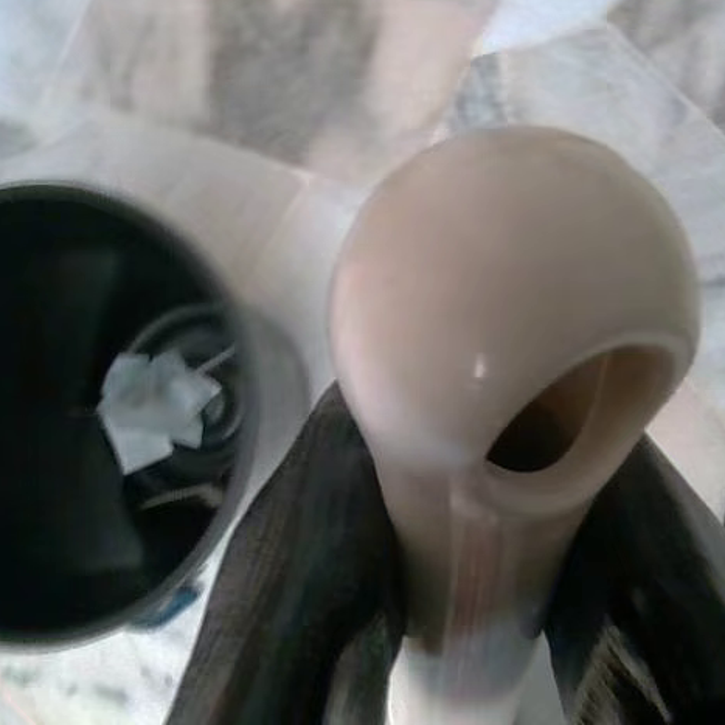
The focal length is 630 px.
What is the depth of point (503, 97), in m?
0.67
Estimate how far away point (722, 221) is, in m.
0.64
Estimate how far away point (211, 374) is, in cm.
64.4
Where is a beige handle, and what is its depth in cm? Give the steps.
Position in the image: (513, 325)
Edges: (370, 447), (666, 398)
Span in pixels = √((666 - 370)² + (447 - 398)²) = 300 px
True span ≈ 2.9 cm
Distance = focal length × true span / span in pixels = 630 × 2.9 / 300 = 6.1 cm
